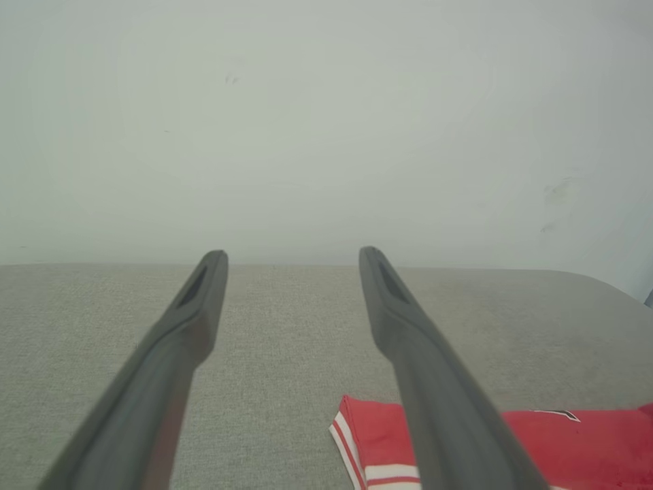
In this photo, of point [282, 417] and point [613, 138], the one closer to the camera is point [282, 417].
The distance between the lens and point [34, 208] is 0.555 meters.
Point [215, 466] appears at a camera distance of 0.236 meters.
